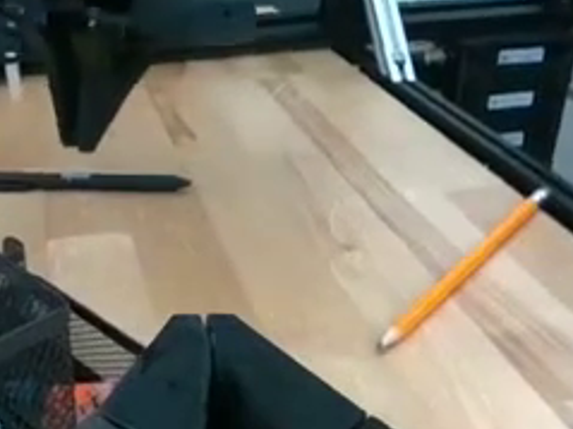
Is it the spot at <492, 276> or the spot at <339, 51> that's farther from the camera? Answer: The spot at <339, 51> is deeper.
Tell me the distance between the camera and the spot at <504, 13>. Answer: Close to 32.1 in.
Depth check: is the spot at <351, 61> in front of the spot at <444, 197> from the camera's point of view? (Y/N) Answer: N.
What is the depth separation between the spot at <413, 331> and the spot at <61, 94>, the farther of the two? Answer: Depth difference is 2.9 in.
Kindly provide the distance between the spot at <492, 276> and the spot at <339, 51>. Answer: My estimate is 15.5 in.
